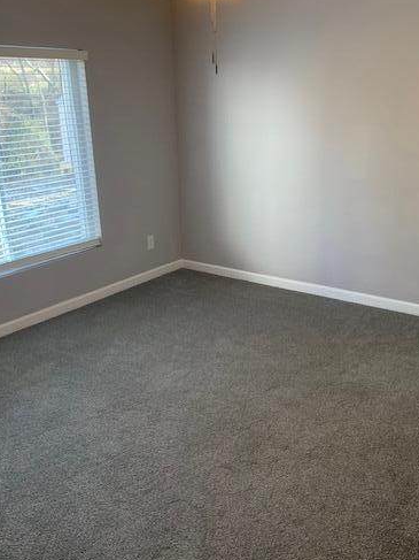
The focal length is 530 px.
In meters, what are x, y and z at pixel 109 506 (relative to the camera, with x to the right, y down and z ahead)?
(-0.39, 0.88, 2.12)

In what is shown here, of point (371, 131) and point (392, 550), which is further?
point (371, 131)

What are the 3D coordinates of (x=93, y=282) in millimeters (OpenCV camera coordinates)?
(-926, 15, 4251)

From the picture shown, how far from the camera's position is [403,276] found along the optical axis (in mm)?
3762

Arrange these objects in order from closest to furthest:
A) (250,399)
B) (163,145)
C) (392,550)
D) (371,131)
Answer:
1. (392,550)
2. (250,399)
3. (371,131)
4. (163,145)

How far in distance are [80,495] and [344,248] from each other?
2609 millimetres

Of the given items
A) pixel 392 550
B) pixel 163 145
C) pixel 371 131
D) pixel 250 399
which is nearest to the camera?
pixel 392 550

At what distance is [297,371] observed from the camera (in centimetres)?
307

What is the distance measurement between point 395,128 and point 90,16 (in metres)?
2.31

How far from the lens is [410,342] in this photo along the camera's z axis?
11.1 ft

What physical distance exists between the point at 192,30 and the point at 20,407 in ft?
10.6

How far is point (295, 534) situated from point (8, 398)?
1.72 m

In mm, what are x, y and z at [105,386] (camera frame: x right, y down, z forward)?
(-581, 592, 2993)

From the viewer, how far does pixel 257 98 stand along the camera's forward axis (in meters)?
4.07

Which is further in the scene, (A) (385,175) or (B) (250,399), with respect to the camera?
(A) (385,175)

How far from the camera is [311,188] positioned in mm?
4011

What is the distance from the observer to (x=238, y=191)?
14.5 ft

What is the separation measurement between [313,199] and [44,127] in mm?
2044

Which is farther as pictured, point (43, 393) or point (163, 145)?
point (163, 145)

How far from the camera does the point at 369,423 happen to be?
2.57 meters

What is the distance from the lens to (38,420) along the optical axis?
2.72m

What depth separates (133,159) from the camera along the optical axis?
14.2ft

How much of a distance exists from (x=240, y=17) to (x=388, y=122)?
1.44 metres
